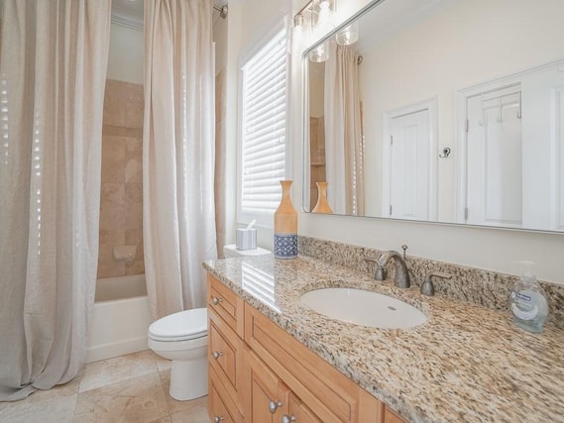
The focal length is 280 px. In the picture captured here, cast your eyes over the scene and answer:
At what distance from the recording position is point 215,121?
242 centimetres

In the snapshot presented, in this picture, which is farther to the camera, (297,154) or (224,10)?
(224,10)

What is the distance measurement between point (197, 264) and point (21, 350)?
3.56 ft

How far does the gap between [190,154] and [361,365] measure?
1993 mm

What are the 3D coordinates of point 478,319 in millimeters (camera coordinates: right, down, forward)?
(489, 269, 686)

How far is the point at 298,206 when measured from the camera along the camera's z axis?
1667mm

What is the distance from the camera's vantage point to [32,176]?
68.9 inches

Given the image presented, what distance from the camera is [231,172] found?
7.88 feet

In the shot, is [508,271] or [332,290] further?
[332,290]

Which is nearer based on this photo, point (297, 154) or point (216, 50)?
point (297, 154)

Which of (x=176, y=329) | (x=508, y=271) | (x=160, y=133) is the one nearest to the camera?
(x=508, y=271)

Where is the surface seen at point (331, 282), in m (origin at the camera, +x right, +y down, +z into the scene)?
(0.19, 0.27, 1.05)

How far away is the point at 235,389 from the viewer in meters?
1.06

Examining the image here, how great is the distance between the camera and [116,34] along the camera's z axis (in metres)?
2.67

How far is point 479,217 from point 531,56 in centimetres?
43

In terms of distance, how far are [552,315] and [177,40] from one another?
2610 mm

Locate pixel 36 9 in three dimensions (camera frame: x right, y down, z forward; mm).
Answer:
(-1503, -1240, 1806)

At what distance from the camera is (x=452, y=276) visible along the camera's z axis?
33.2 inches

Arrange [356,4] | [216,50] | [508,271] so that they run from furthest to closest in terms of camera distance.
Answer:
[216,50] > [356,4] > [508,271]

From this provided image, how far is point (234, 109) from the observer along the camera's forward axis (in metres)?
2.41

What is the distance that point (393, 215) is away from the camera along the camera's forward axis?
1077mm

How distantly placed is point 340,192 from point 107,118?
2395 mm

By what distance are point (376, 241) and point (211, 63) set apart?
6.41 feet
